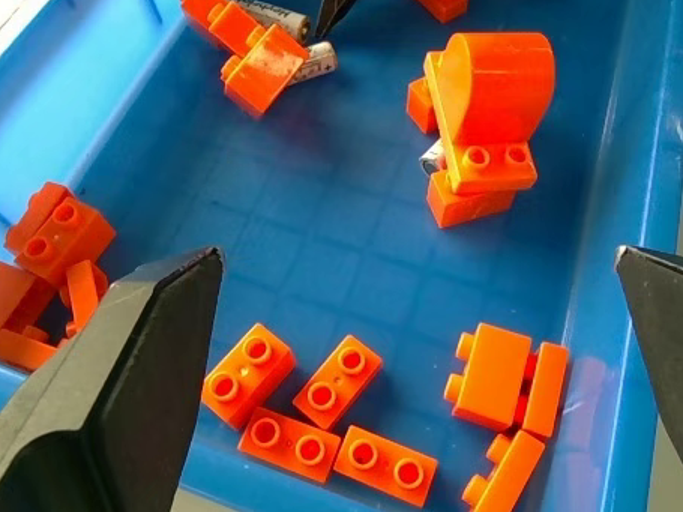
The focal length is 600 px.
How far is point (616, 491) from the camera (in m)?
0.13
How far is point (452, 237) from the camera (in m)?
0.22
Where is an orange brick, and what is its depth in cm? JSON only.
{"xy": [352, 367], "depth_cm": 19.1}
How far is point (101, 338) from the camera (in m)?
0.07
